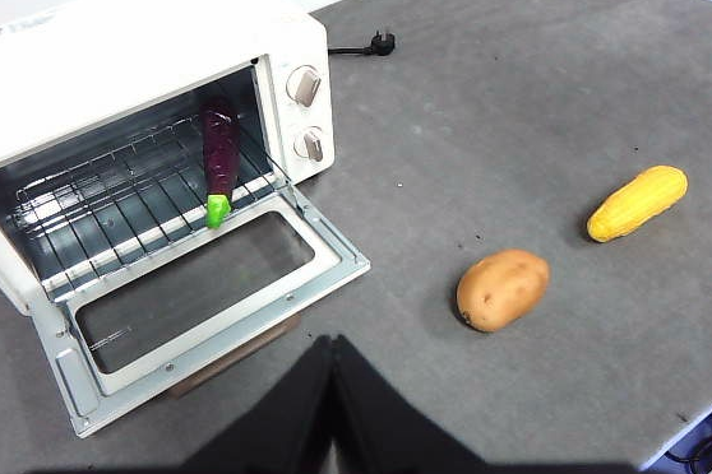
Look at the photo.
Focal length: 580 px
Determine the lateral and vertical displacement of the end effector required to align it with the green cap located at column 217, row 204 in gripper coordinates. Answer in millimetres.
left 106 mm / down 88 mm
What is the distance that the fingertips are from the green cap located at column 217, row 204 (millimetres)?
423 mm
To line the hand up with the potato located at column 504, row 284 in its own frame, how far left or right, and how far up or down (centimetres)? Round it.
right 15 cm / down 15 cm
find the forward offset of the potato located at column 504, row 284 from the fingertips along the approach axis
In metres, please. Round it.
0.36 m
